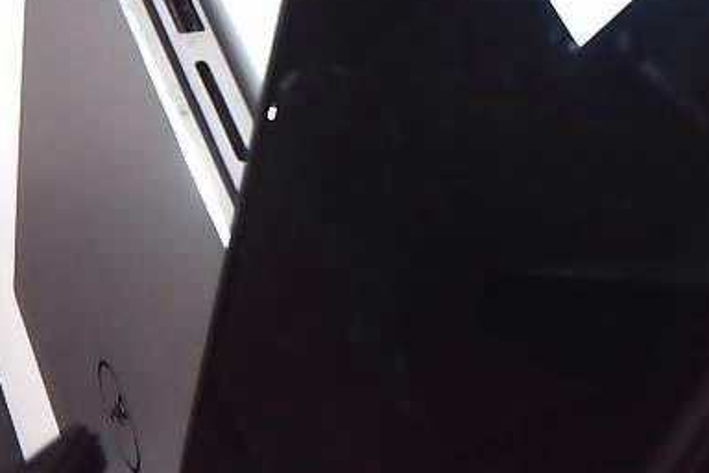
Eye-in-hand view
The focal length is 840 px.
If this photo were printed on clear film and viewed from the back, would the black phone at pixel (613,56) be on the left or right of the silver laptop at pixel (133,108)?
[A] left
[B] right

A

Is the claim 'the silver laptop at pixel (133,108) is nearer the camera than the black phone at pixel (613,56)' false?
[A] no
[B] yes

B

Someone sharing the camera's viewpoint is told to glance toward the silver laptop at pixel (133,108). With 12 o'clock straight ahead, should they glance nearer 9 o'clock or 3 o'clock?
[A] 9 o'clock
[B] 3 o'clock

A

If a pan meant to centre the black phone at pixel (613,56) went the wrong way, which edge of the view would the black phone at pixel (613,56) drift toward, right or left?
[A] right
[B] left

A

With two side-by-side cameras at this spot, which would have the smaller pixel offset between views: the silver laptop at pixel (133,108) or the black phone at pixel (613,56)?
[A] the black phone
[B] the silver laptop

B

